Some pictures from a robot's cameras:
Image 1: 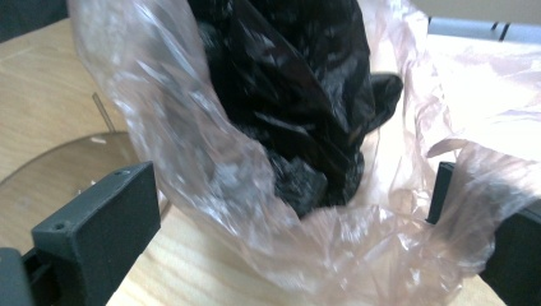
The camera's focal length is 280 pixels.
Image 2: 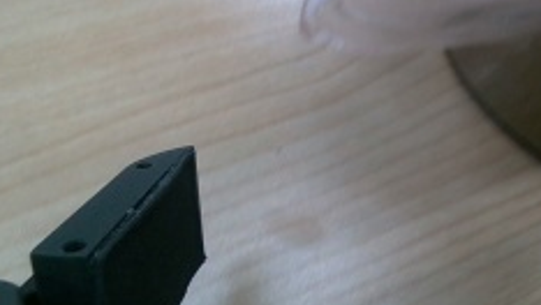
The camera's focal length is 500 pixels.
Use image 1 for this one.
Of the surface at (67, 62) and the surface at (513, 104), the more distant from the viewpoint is the surface at (67, 62).
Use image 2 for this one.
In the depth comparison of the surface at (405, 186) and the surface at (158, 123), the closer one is the surface at (405, 186).
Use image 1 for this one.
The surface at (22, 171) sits 224 mm from the camera.
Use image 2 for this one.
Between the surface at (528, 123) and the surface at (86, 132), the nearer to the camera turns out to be the surface at (528, 123).
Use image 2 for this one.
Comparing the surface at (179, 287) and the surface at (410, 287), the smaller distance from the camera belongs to the surface at (179, 287).
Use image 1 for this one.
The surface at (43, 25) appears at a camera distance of 507 mm.
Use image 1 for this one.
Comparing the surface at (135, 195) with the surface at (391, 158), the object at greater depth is the surface at (391, 158).
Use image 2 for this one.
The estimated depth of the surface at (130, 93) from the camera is 153 mm.
